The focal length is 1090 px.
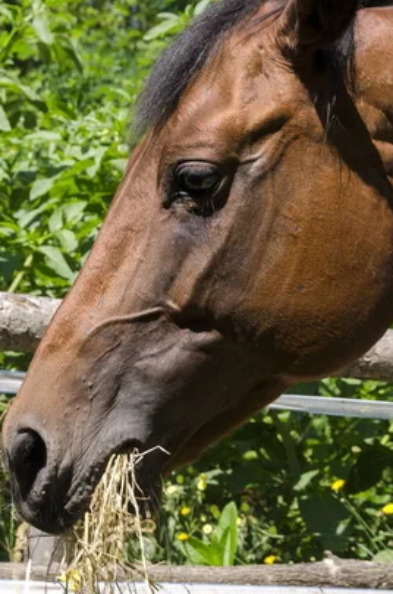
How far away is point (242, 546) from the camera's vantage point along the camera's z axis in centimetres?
413

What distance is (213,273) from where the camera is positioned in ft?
6.93

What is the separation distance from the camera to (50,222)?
371 centimetres

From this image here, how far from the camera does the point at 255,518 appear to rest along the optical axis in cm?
430

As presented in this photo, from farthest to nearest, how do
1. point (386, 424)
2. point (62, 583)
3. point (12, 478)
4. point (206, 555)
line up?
point (386, 424)
point (206, 555)
point (62, 583)
point (12, 478)

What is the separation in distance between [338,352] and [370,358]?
111 cm

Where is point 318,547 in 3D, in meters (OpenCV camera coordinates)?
(0.46, 0.94, 4.11)

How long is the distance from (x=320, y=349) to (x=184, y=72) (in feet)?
2.03

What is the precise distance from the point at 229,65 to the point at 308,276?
45 centimetres

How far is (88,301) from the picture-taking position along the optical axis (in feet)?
6.92

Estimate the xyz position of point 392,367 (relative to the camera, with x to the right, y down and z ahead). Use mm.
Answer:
(594, 214, 3305)

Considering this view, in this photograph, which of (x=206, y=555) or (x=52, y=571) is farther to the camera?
(x=206, y=555)

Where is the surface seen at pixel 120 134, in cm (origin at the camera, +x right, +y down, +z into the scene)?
(-28, -61, 403)

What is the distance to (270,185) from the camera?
2.12m

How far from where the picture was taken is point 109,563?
2180 mm

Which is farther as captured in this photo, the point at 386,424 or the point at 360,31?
the point at 386,424

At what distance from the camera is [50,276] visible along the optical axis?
12.6 ft

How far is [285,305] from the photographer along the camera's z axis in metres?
2.13

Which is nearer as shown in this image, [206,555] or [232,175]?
[232,175]

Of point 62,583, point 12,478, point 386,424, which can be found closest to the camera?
point 12,478

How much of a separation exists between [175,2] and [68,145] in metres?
5.47

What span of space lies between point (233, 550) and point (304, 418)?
84cm

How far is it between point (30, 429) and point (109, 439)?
6.0 inches
